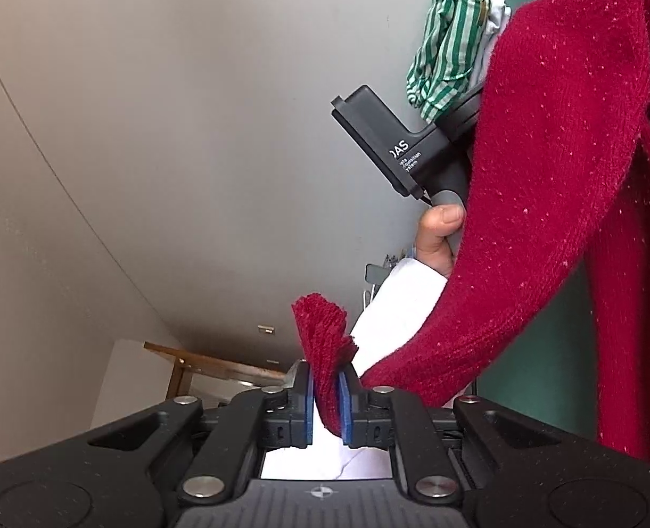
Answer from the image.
Question: What distance separates the point at (212, 455) from the camera?
Answer: It's roughly 2.5 inches from the lens.

Question: If I'm looking through this camera, how far away is the point at (136, 23)?
Answer: About 24.9 inches from the camera.

Question: Could you check which is nearer to the camera, the point at (30, 507) or the point at (282, 24)?
Answer: It's the point at (30, 507).

Question: In terms of distance to the camera, which is greater: the point at (143, 376) or the point at (378, 220)?
Answer: It's the point at (143, 376).

